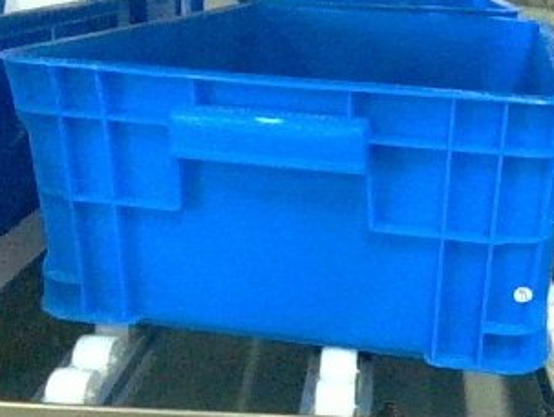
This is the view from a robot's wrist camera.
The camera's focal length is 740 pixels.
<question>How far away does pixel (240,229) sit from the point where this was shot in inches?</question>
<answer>16.4</answer>
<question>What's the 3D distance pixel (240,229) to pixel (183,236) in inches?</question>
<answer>1.4</answer>
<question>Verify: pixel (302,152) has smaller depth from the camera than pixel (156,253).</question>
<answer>yes</answer>
